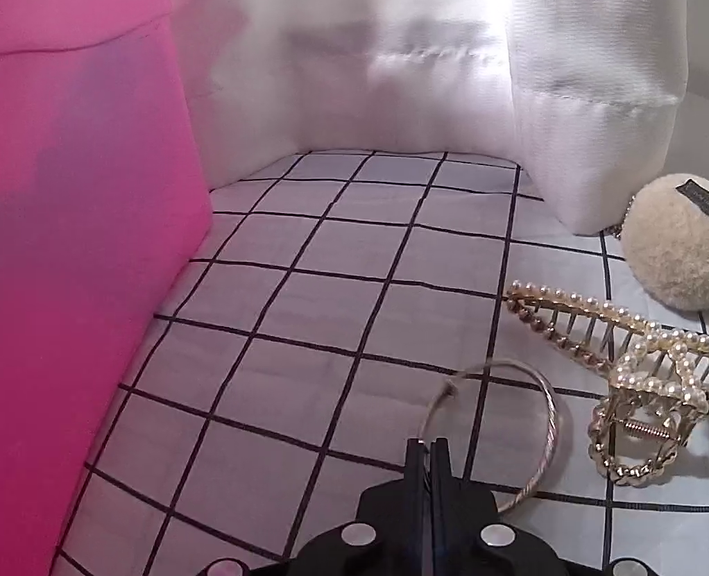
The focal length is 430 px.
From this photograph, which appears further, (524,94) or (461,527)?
(524,94)

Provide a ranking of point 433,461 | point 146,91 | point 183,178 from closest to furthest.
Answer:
point 433,461
point 146,91
point 183,178

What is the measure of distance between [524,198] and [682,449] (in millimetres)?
152

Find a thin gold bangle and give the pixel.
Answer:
[541,428]

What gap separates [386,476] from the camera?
4.93 inches

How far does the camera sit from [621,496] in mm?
103

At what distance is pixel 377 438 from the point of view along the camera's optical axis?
5.32 inches

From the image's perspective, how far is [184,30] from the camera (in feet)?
0.655

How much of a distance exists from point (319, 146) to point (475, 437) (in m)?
0.228

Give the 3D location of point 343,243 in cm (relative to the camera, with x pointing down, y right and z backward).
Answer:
(-2.2, -0.6, -20.8)

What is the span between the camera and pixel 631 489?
10.4 centimetres

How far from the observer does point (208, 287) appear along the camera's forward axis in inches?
8.02

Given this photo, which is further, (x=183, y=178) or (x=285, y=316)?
(x=183, y=178)

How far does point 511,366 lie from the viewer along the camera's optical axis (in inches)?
5.73

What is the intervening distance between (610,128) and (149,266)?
0.706 feet

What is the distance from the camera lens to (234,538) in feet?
0.385

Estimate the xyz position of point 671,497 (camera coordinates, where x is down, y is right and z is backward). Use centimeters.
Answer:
(6.6, 10.0, -9.7)

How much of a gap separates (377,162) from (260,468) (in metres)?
0.196
